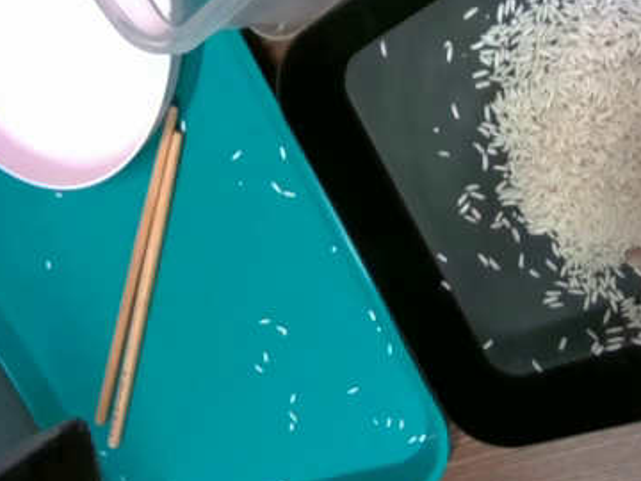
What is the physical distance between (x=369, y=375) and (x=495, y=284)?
87mm

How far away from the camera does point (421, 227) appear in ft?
0.853

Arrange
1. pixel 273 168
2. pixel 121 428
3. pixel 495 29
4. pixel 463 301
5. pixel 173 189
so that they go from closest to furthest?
1. pixel 495 29
2. pixel 463 301
3. pixel 273 168
4. pixel 173 189
5. pixel 121 428

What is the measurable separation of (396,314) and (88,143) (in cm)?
19.3

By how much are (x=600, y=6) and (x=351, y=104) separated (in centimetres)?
10.6

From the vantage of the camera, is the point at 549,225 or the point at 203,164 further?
the point at 203,164

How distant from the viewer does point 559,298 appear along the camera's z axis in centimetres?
24.1

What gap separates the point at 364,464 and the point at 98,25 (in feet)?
0.890

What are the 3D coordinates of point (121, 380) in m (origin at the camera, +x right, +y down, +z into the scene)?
(-0.128, 0.091, 0.388)

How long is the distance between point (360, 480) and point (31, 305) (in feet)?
0.824

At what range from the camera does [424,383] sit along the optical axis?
0.271 metres

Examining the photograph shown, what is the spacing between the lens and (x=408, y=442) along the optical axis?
0.303 meters

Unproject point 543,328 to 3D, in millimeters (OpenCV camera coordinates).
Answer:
(100, 39, 249)

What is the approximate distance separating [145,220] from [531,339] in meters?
0.213

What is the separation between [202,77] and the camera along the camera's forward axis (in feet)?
0.940

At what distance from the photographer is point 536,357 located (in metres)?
0.256

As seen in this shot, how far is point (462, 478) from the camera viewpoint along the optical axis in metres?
0.300

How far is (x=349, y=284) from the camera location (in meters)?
0.287

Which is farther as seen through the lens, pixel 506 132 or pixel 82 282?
pixel 82 282

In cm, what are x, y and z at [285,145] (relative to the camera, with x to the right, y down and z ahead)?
(-1.6, -4.5, 27.8)

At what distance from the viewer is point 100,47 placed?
0.306m

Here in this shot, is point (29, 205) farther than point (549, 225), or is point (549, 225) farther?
point (29, 205)

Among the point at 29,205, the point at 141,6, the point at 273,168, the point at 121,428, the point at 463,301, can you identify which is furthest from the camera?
the point at 121,428
